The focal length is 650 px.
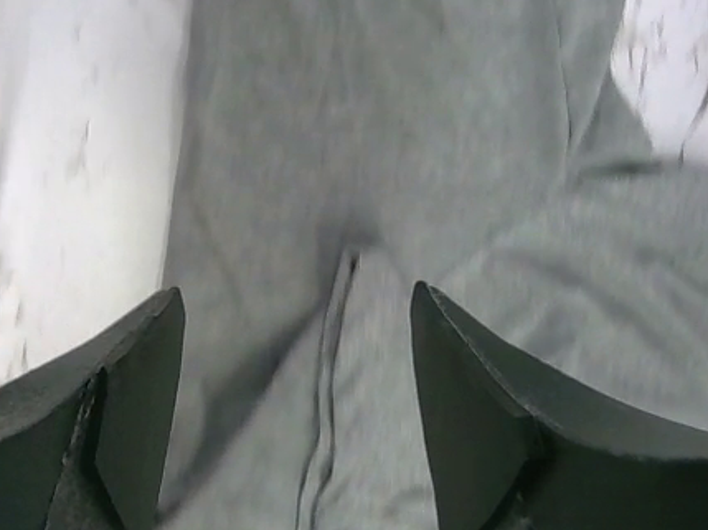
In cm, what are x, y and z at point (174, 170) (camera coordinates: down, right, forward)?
(-3.7, -7.0, 24.7)

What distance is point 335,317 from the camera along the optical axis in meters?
0.29

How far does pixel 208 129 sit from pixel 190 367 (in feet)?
0.33

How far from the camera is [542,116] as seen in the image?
0.30 metres

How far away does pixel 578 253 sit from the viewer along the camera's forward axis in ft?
1.10

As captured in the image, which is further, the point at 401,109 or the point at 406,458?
the point at 406,458

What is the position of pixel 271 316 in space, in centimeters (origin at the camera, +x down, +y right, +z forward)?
(2.2, -3.6, 28.3)

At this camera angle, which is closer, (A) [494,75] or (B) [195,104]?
(B) [195,104]

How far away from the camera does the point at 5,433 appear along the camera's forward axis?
68 mm

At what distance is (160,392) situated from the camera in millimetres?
123

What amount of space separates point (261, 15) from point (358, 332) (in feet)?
0.48

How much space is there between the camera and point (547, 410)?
83 millimetres

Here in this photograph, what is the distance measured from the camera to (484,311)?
0.33 metres

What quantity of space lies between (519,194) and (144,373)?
236mm

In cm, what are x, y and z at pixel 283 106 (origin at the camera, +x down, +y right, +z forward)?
(-6.4, -2.9, 25.5)

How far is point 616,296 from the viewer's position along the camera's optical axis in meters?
0.35

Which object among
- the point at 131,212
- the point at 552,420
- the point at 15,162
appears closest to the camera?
the point at 552,420

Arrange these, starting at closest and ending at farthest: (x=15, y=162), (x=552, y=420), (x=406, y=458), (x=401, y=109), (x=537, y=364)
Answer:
1. (x=552, y=420)
2. (x=537, y=364)
3. (x=15, y=162)
4. (x=401, y=109)
5. (x=406, y=458)

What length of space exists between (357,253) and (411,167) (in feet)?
0.15

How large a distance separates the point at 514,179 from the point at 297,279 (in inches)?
4.42

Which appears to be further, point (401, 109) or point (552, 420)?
point (401, 109)

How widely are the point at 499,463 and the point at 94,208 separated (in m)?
0.20

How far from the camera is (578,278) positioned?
1.119ft
